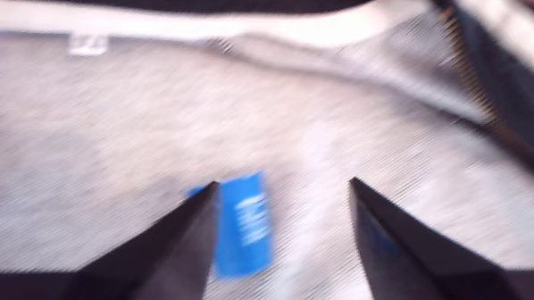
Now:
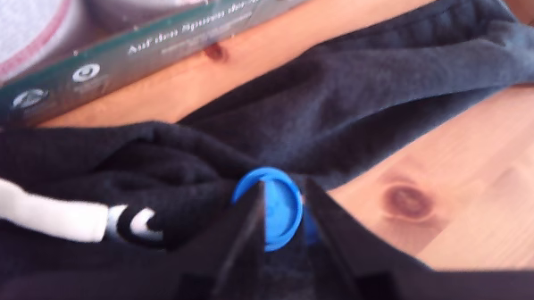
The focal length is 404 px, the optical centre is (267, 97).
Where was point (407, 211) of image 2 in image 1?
out of view
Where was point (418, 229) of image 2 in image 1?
out of view
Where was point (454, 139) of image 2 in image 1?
out of view
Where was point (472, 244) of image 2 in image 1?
out of view
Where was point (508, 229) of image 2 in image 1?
out of view
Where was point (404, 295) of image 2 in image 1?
on the gripper
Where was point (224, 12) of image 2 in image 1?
out of view
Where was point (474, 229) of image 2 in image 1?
out of view
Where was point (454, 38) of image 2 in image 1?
out of view
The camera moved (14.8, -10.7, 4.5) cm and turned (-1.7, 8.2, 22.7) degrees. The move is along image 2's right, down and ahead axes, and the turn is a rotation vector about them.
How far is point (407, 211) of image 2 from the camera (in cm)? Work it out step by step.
Match in image 1: out of view, so can't triangulate
Depth: about 23.1 cm
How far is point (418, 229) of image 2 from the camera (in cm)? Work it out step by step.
Match in image 1: out of view, so can't triangulate
Depth: about 22.9 cm
